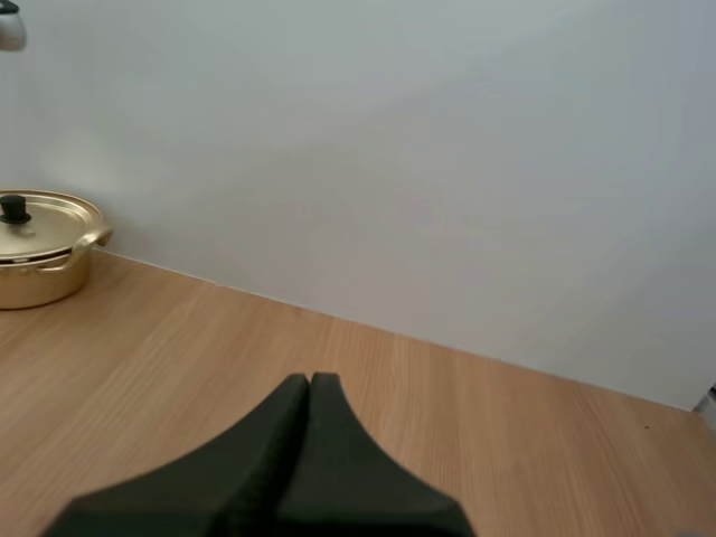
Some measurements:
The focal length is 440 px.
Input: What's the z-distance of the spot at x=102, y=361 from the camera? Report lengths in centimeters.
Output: 42.6
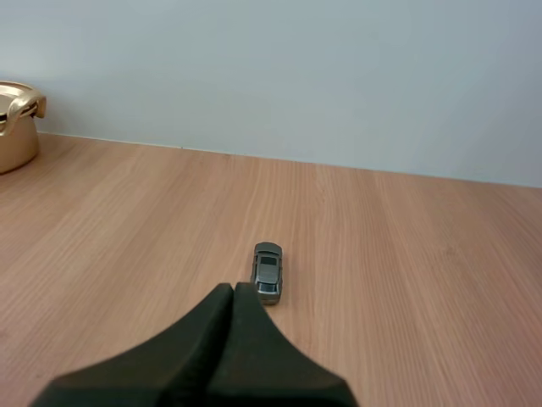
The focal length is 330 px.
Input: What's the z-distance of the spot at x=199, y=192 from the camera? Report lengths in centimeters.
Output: 39.9
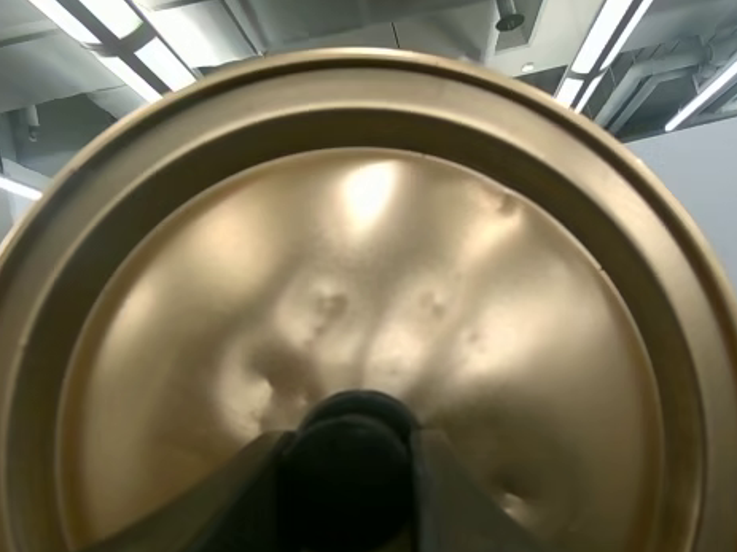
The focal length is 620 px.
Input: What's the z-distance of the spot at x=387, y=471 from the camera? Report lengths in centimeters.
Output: 11.5
